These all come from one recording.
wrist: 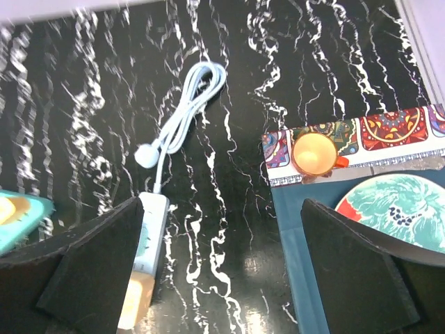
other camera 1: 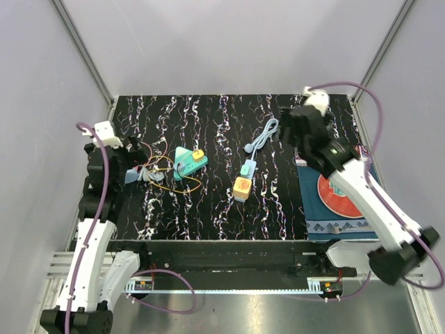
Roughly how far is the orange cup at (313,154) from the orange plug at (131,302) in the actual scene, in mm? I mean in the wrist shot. About 308 mm apart.
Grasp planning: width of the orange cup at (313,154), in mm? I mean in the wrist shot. Looks like 66 mm.
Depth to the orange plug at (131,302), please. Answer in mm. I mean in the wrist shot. Around 330 mm.
